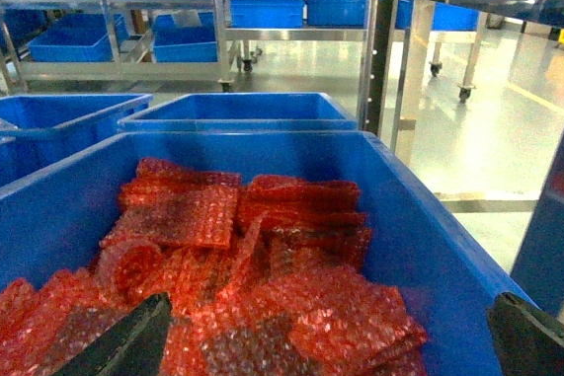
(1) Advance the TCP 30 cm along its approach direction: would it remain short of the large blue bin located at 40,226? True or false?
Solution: False
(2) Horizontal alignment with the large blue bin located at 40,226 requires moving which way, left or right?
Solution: It's left for the large blue bin located at 40,226.
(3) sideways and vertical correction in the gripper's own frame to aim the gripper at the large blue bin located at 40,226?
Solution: In gripper coordinates, pointing the fingers straight at the large blue bin located at 40,226 calls for a shift of 23.3 cm to the left and 11.2 cm down.
